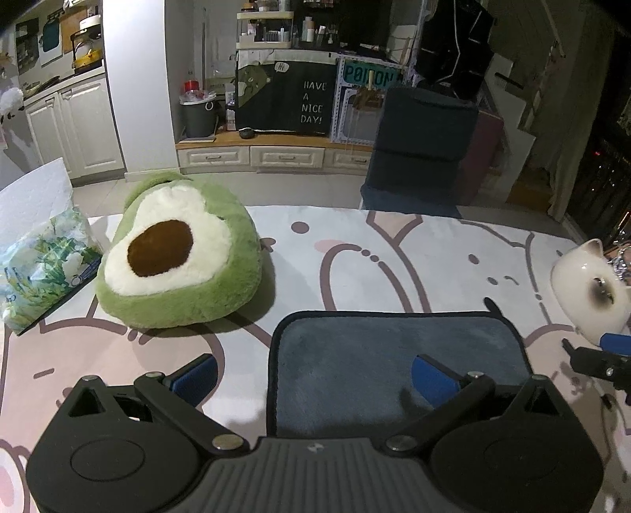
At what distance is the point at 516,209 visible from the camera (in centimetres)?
202.8

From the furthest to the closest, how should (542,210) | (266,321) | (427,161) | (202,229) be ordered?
1. (542,210)
2. (427,161)
3. (266,321)
4. (202,229)

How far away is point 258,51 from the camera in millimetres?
1278

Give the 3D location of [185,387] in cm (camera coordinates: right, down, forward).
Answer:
(-5.2, 4.0, 10.6)

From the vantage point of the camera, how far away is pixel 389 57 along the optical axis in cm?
145.7

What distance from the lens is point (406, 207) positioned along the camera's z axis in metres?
0.994

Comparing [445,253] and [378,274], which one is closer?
[378,274]

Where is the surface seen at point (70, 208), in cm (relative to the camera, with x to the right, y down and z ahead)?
(-30.2, -9.9, 26.1)

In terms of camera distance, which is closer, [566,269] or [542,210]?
[566,269]

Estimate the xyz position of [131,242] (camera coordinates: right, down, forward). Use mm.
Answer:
(-171, -43, 234)

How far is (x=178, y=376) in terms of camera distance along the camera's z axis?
0.103m

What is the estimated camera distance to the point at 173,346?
0.263 m

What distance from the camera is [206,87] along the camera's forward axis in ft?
5.316

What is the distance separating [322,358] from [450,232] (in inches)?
11.89

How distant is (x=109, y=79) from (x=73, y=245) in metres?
1.783

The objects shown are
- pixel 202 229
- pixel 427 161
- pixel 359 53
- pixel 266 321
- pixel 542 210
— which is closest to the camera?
pixel 202 229

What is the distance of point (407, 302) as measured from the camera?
1.071 ft

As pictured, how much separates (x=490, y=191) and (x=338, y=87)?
57.03 inches

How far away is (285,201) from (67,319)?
151.1 centimetres

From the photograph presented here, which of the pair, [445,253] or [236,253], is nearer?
[236,253]

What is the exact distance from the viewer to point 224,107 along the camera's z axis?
164.7cm

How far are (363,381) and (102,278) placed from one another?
262 millimetres

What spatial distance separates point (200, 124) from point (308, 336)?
72.71 inches
